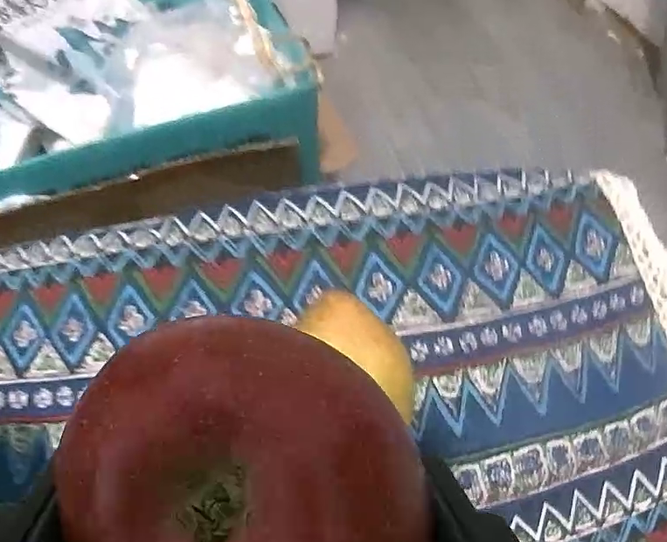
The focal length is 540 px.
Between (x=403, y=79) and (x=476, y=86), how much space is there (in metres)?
0.160

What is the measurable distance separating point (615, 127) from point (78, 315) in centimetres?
113.4

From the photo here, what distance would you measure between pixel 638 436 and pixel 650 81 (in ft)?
4.252

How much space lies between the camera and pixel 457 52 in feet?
3.871

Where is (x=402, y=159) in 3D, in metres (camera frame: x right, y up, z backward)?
(0.125, 0.197, -0.940)

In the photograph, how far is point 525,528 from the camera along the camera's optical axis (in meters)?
0.233

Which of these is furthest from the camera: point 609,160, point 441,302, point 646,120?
point 646,120

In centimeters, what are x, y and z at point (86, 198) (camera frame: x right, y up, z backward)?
(-22.2, 7.0, -45.3)

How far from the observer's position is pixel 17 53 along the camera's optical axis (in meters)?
0.423

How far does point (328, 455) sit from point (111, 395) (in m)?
0.035

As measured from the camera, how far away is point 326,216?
324 millimetres

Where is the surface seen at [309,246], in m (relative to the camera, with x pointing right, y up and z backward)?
(-0.014, 0.014, -0.317)

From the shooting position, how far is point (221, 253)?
31.1cm

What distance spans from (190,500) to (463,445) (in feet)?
0.731

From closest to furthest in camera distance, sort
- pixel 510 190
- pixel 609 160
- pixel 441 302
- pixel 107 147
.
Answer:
1. pixel 441 302
2. pixel 510 190
3. pixel 107 147
4. pixel 609 160

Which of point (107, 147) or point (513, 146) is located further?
point (513, 146)

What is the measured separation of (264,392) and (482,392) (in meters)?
0.231

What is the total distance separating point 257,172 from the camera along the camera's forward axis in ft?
1.652

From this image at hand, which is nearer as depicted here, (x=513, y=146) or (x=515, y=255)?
(x=515, y=255)

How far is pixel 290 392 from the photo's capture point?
0.075 meters

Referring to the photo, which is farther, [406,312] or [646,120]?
[646,120]

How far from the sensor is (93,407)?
0.079m

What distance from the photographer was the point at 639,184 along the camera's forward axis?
93.7 centimetres
